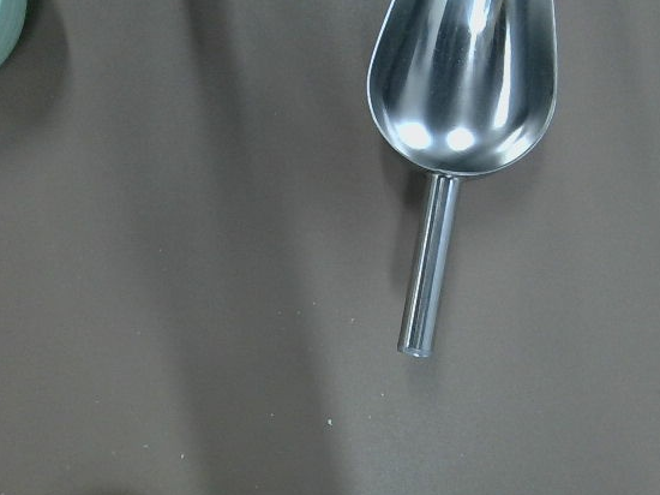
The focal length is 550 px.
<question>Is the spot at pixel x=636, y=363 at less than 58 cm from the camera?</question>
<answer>yes</answer>
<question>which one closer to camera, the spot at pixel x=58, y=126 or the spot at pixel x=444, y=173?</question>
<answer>the spot at pixel x=444, y=173</answer>
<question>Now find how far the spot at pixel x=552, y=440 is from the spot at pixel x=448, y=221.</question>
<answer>15.6 cm</answer>
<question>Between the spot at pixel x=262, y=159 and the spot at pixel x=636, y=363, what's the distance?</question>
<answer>25.4 cm</answer>
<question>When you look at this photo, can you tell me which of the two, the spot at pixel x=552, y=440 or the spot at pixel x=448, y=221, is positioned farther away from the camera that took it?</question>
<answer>the spot at pixel x=552, y=440</answer>
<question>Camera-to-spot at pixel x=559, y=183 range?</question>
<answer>32.1 cm</answer>
